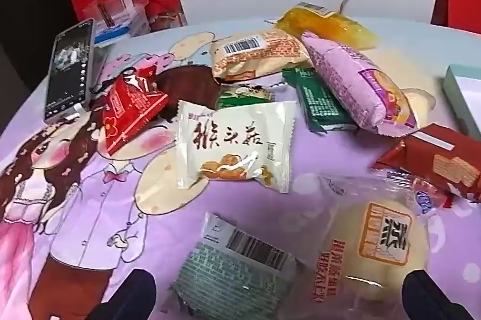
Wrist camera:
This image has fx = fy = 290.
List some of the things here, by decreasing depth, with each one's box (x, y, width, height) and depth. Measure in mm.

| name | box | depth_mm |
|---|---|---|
| black smartphone | [44, 19, 51, 104] | 292 |
| brown biscuit packet | [156, 65, 64, 57] | 282 |
| green snack packet | [217, 84, 57, 25] | 239 |
| red snack packet | [102, 66, 66, 89] | 222 |
| green snack packet | [283, 67, 74, 66] | 209 |
| white cookie packet | [176, 101, 120, 92] | 198 |
| pink snack packet | [302, 32, 117, 105] | 164 |

